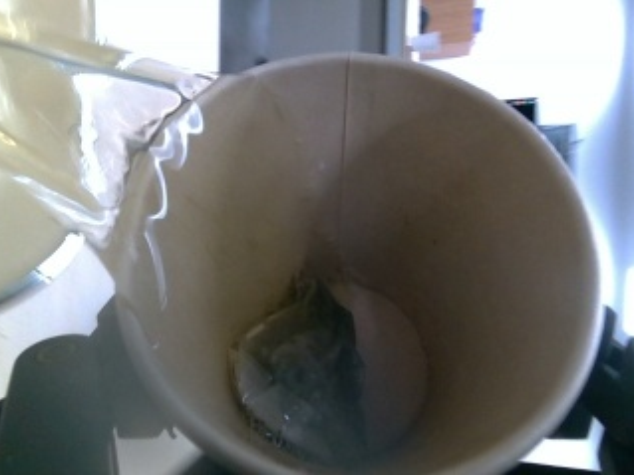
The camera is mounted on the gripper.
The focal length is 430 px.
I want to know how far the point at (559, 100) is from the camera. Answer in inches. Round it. approx. 117in
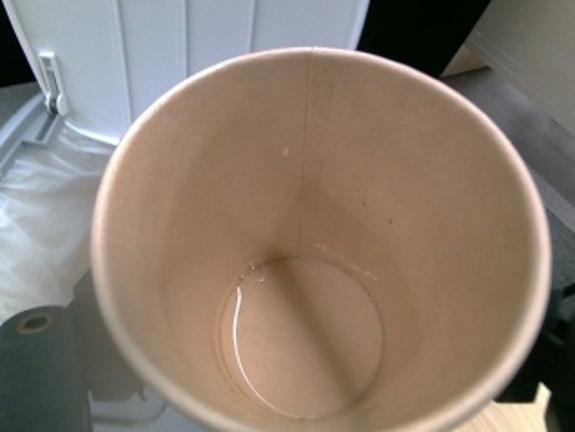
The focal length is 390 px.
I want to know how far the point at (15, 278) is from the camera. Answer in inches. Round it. approx. 8in
